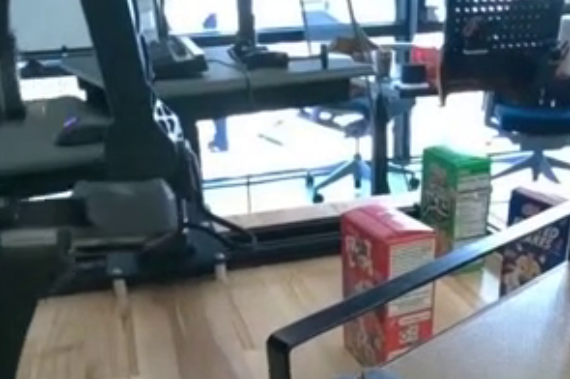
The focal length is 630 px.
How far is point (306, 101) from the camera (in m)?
1.162
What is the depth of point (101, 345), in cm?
56.6
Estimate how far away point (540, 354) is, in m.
0.251
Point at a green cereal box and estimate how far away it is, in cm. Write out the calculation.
Location: (456, 188)
Edges: (422, 201), (489, 201)
Size in the image = 489 - 422 = 67 px
Real size ≈ 7.4 cm
Depth = focal length × real size / size in the image = 630 × 7.4 / 67 = 69.6 cm
